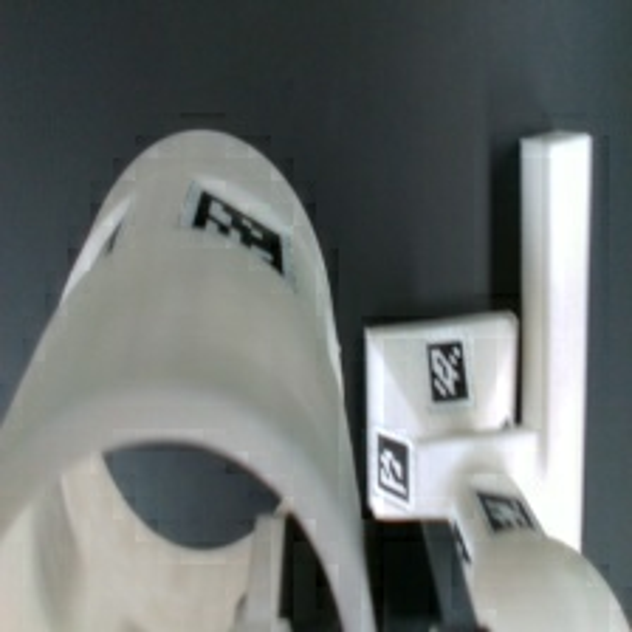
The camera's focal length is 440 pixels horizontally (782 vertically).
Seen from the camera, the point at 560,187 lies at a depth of 23 centimeters.
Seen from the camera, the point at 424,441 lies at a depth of 22 centimeters.
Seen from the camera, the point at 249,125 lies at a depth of 24 centimeters.
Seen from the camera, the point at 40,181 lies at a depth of 24 centimeters.
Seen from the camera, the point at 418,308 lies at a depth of 27 centimeters.
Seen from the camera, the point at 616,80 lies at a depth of 25 centimeters.
